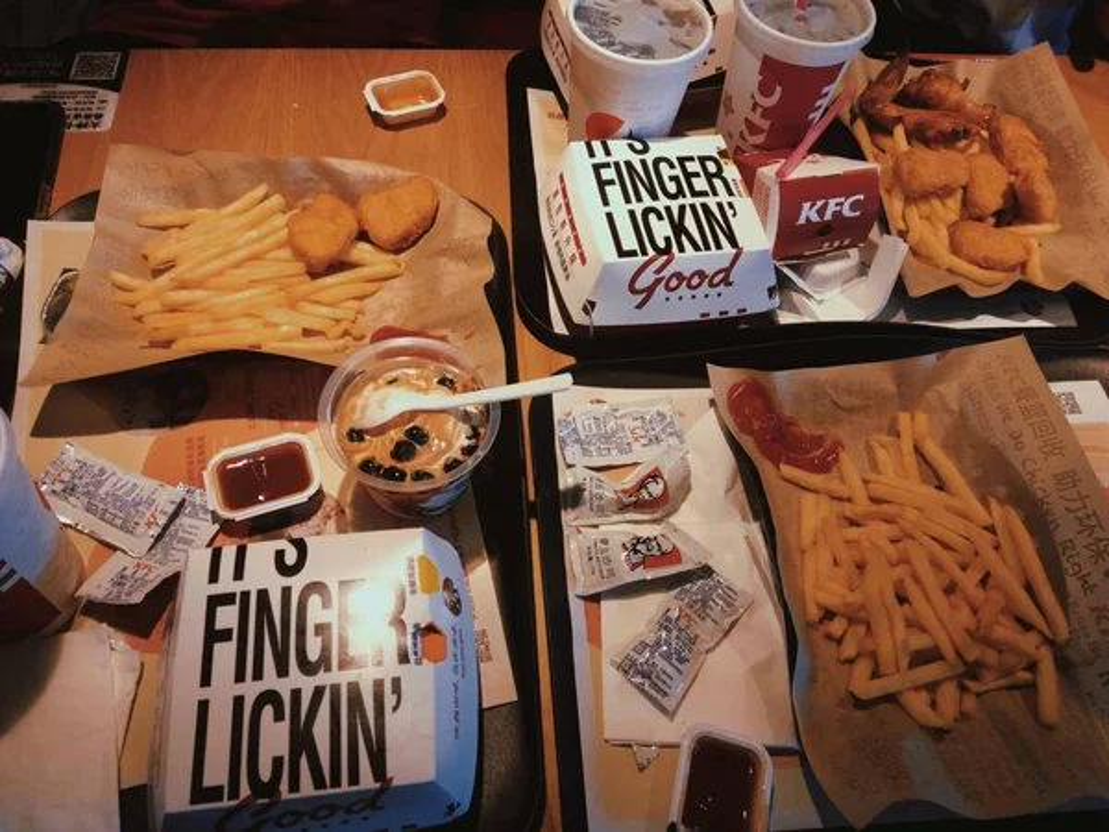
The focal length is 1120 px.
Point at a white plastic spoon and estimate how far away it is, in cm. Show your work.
Position in the image: (437, 402)
Edge pixels: (355, 411), (572, 383)
Span in the image = sqrt((572 - 355)^2 + (411 - 383)^2) = 219 px
Actual span ≈ 11.6 cm
Depth = focal length * actual span / span in the image = 1120 * 11.6 / 219 = 59.3 cm
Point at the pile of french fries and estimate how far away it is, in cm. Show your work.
Position in the image: (925, 581)
Edge pixels: (840, 452), (1047, 725)
Span in the image = sqrt((1047 - 840)^2 + (725 - 452)^2) = 343 px
Actual span ≈ 18.3 cm
Depth = focal length * actual span / span in the image = 1120 * 18.3 / 343 = 59.8 cm
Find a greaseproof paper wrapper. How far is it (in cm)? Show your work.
Position in the image: (292, 178)
Edge pixels: (89, 256), (492, 263)
Span in the image = sqrt((492 - 89)^2 + (263 - 256)^2) = 403 px
Actual span ≈ 24.9 cm
Depth = focal length * actual span / span in the image = 1120 * 24.9 / 403 = 69.2 cm
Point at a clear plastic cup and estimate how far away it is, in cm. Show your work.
Position in the image: (409, 489)
Edge pixels: (383, 341), (429, 516)
Span in the image = sqrt((429 - 383)^2 + (516 - 341)^2) = 181 px
Actual span ≈ 9.8 cm
Depth = focal length * actual span / span in the image = 1120 * 9.8 / 181 = 60.6 cm
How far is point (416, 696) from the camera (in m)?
0.487
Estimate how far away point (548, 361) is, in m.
0.690
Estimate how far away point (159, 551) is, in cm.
58.9
